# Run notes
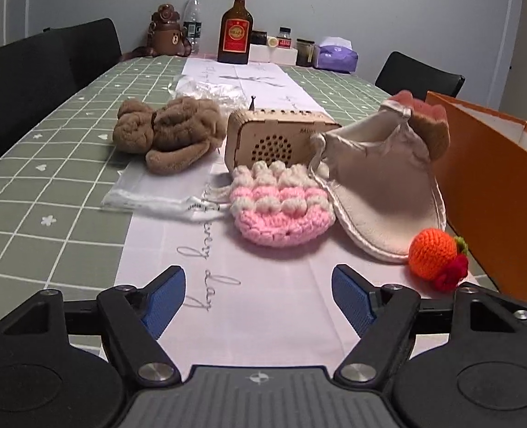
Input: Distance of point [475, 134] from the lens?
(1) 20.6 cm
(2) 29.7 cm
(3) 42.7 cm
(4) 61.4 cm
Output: (2) 29.7 cm
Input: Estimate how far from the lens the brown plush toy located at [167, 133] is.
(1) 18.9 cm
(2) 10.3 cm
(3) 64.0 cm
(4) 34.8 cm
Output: (4) 34.8 cm
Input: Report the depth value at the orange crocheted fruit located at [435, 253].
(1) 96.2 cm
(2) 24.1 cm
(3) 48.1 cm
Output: (2) 24.1 cm
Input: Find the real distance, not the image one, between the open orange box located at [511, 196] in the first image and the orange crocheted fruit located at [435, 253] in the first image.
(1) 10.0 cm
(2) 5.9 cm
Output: (1) 10.0 cm
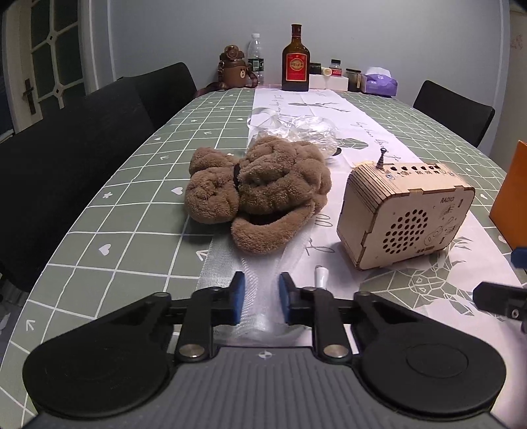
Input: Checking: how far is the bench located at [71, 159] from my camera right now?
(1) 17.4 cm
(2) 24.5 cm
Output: (2) 24.5 cm
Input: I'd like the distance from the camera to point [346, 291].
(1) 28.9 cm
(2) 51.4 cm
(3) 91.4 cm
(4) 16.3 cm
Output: (4) 16.3 cm
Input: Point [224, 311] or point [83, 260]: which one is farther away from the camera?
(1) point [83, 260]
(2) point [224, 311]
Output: (1) point [83, 260]
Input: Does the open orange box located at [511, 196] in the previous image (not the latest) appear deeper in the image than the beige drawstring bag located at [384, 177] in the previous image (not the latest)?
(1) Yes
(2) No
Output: (2) No
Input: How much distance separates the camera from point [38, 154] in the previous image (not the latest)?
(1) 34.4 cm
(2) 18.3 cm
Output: (1) 34.4 cm
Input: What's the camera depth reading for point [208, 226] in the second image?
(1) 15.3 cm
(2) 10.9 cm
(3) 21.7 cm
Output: (3) 21.7 cm
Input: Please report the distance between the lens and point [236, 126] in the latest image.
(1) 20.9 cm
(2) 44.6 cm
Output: (2) 44.6 cm
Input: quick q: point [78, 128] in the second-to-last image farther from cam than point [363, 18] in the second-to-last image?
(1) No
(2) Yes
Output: (1) No
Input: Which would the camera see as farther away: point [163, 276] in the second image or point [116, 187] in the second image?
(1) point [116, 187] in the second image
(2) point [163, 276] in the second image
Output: (1) point [116, 187] in the second image
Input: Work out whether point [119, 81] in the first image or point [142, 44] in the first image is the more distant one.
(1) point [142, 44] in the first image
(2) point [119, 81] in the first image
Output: (1) point [142, 44] in the first image
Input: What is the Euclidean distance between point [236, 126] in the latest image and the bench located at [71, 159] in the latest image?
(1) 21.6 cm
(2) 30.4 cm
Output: (2) 30.4 cm
